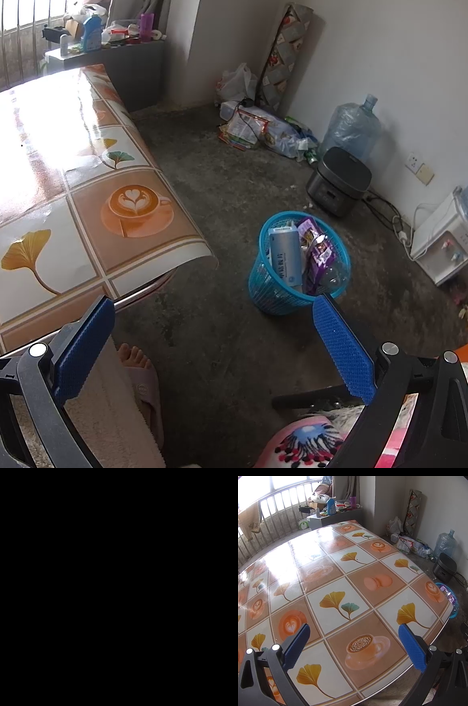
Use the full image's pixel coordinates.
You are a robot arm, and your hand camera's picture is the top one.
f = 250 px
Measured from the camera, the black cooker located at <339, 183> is 86.3 cm away.
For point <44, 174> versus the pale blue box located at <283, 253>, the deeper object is the pale blue box located at <283, 253>.
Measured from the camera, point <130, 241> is 17.2 cm away.
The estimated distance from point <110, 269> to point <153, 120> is 117.9 cm.
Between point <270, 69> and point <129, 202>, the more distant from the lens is point <270, 69>.
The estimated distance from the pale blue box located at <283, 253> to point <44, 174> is 47.3 cm.
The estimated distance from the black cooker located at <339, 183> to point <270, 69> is 85.7 cm.
